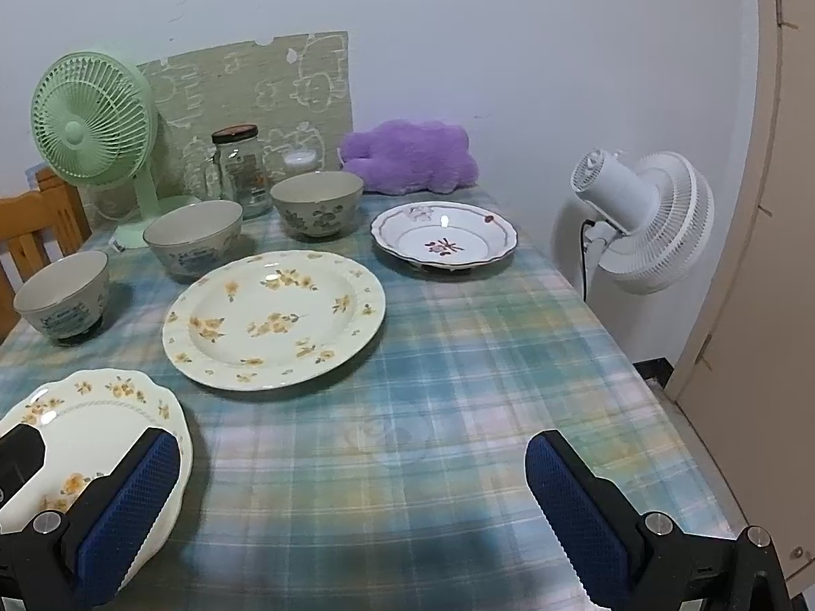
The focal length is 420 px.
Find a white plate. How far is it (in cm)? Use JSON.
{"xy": [266, 321], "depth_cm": 39.7}
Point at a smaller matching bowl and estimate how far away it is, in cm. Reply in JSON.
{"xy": [319, 205], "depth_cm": 47.6}
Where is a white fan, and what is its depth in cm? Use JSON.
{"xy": [658, 205], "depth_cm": 56.5}
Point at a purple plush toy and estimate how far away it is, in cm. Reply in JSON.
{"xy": [397, 156], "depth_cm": 62.8}
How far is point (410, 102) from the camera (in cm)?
65.7
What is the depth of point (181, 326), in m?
0.36
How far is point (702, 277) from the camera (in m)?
0.90
